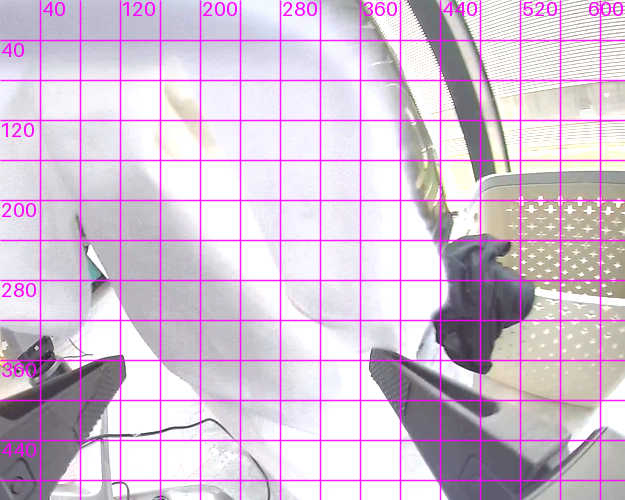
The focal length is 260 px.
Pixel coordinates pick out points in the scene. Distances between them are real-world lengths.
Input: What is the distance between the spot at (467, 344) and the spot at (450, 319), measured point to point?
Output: 5.6 cm.
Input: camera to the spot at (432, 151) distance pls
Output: 66.2 cm.
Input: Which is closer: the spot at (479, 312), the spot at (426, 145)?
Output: The spot at (479, 312).
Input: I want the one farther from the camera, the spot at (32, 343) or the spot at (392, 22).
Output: The spot at (392, 22).
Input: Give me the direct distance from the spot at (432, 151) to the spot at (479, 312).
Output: 47.0 cm.
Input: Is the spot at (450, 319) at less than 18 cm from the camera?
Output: No.
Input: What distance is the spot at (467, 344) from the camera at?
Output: 40.2 cm.
